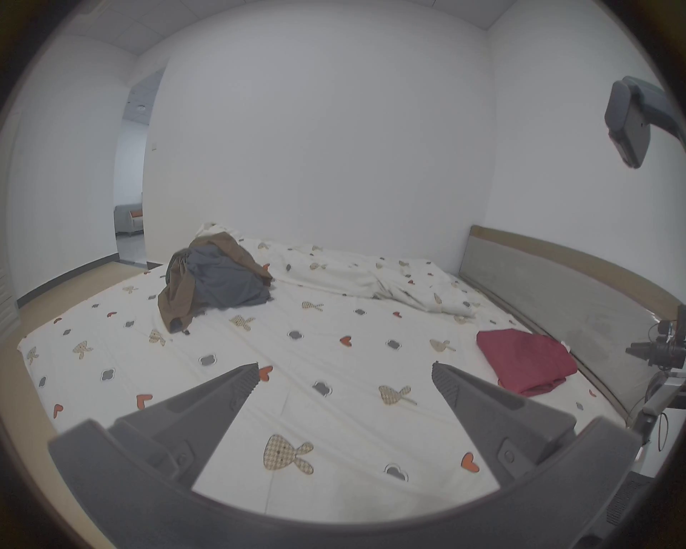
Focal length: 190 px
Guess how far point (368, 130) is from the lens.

104.3 cm

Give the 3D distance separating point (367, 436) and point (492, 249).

126.7 cm

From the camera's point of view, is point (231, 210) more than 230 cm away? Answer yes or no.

no

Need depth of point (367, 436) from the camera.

25.9 cm

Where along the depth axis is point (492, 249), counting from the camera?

99.3 cm

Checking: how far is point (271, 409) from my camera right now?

28.5 cm

